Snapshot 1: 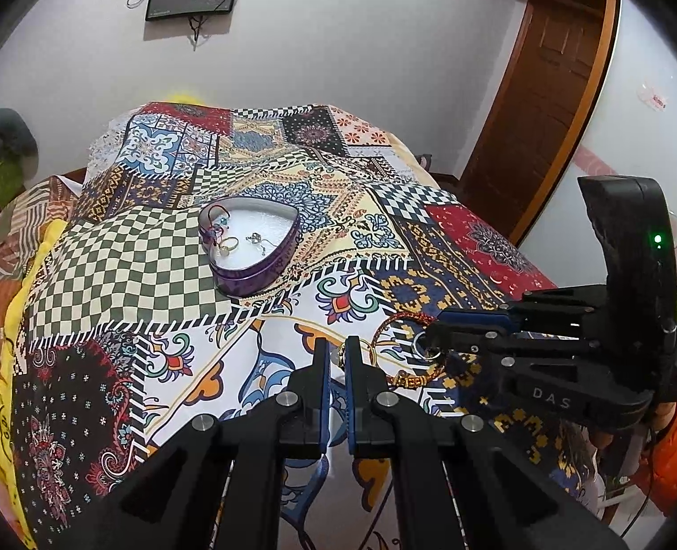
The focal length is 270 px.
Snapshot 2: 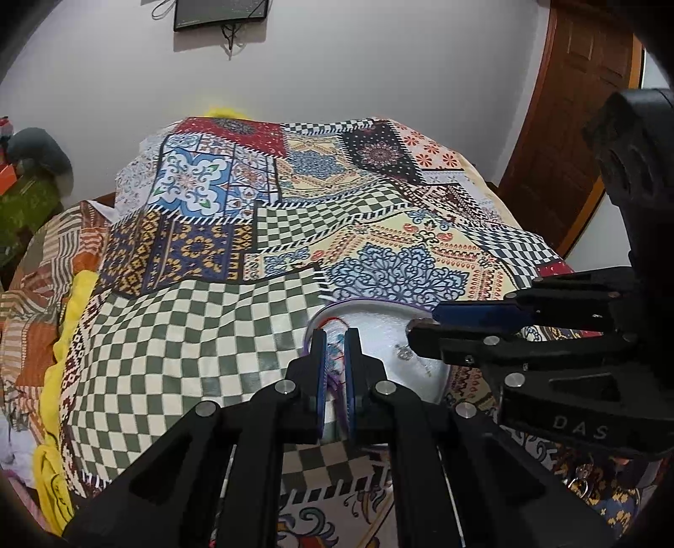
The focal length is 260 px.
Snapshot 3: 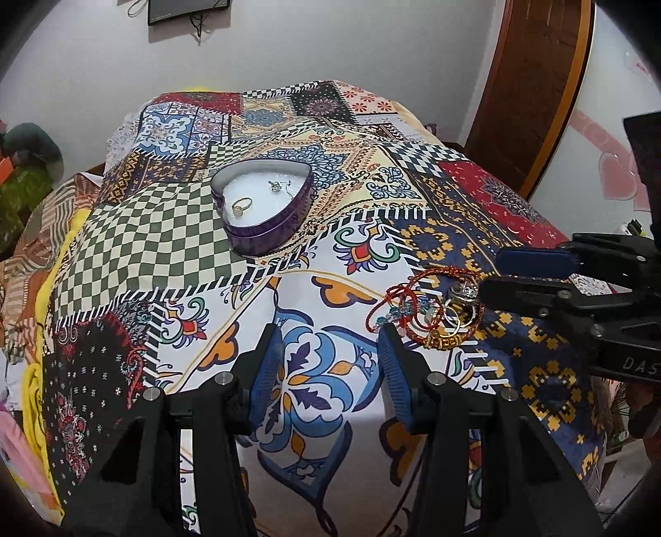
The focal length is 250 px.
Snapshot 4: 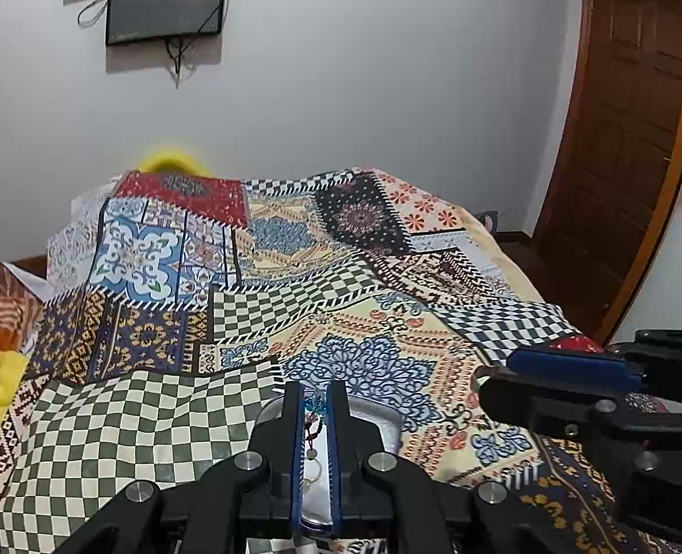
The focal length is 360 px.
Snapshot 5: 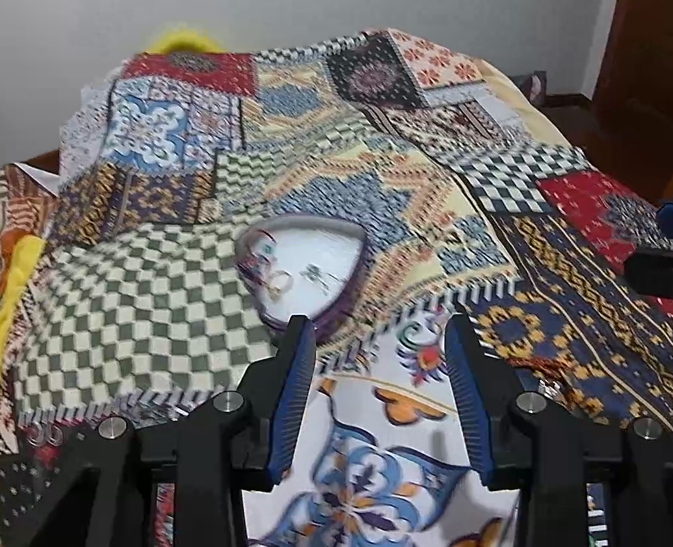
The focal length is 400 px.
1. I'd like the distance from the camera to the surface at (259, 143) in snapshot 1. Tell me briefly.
It's roughly 58.3cm from the lens.
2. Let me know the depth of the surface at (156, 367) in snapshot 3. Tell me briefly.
The surface at (156, 367) in snapshot 3 sits about 13.0cm away.
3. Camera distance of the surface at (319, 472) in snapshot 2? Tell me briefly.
Roughly 12.8cm.
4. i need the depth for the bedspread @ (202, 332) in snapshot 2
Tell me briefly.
18.1cm, roughly.
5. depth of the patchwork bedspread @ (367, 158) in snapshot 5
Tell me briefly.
It's 39.9cm away.
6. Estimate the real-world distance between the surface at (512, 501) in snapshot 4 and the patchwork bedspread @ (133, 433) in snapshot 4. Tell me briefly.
roughly 25.6cm
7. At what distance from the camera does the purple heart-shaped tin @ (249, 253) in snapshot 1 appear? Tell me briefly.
About 22.7cm from the camera.
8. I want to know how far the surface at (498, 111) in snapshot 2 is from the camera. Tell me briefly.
135.0cm from the camera.
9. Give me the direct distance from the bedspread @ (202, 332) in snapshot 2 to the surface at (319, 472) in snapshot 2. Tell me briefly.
Close to 13.5cm.
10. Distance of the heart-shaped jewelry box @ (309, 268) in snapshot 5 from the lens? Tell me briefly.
The depth is 28.7cm.
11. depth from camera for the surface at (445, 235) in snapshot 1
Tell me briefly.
Depth: 32.5cm.
